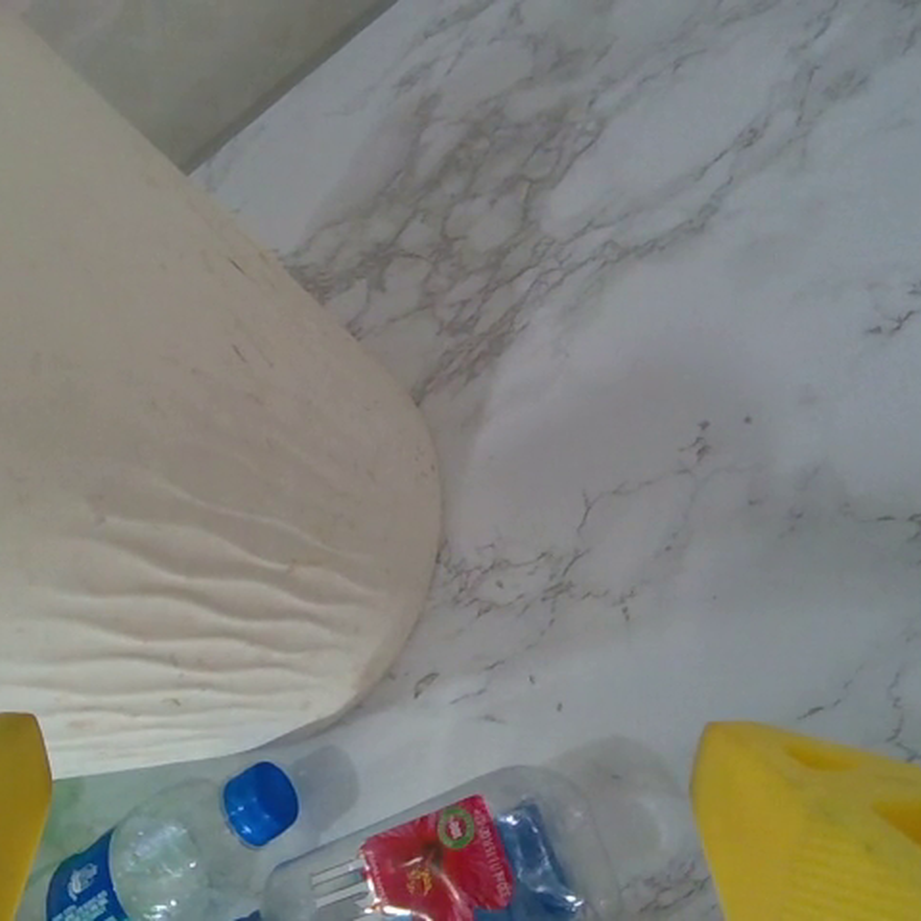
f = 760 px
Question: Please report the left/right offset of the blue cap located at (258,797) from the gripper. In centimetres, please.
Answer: 4.7 centimetres to the left, more or less.

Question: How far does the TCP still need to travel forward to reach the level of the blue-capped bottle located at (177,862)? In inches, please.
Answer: Something like 5.8 inches.

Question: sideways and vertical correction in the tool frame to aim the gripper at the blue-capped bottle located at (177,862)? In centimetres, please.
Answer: It's 8.2 centimetres to the left and 21.2 centimetres down in the gripper's frame.

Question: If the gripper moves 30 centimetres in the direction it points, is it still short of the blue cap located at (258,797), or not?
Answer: no

